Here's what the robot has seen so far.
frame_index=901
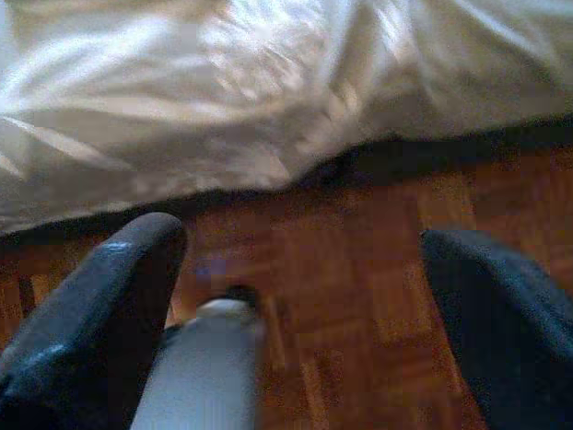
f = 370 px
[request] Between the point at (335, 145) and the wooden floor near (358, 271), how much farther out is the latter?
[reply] Approx. 36.3cm.
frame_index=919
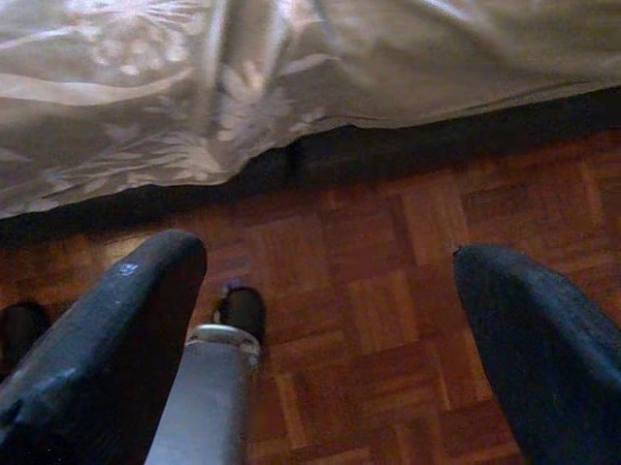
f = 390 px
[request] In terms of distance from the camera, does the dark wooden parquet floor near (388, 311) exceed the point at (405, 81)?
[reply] Yes.
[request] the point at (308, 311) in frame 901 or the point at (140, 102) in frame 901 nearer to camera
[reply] The point at (140, 102) in frame 901.
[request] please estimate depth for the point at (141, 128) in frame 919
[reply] Approx. 27.8cm.
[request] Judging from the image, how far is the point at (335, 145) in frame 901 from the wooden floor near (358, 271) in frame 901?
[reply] Approx. 41.2cm.
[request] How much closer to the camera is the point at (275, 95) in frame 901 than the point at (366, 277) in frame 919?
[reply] 41.0cm.
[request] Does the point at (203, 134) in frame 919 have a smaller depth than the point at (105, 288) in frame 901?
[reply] No.
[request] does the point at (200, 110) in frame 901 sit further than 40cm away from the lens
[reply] No.
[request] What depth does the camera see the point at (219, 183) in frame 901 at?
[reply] Approx. 39.6cm.
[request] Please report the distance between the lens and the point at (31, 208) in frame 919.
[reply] Approx. 36.1cm.
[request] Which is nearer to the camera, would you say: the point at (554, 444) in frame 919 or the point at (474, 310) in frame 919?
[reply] The point at (554, 444) in frame 919.
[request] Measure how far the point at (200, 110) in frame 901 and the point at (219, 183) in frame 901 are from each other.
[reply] Approx. 13.2cm.
